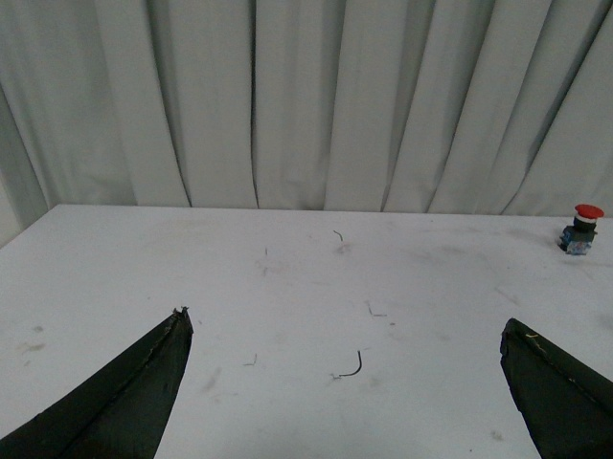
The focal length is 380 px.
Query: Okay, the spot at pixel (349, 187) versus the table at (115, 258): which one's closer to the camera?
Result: table at (115, 258)
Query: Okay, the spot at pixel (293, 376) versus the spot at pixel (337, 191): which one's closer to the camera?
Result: spot at pixel (293, 376)
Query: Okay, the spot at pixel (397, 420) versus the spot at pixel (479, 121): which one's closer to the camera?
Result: spot at pixel (397, 420)
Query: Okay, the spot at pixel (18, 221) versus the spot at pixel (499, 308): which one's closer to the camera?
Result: spot at pixel (499, 308)
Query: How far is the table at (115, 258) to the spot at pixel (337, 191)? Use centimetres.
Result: 36.6
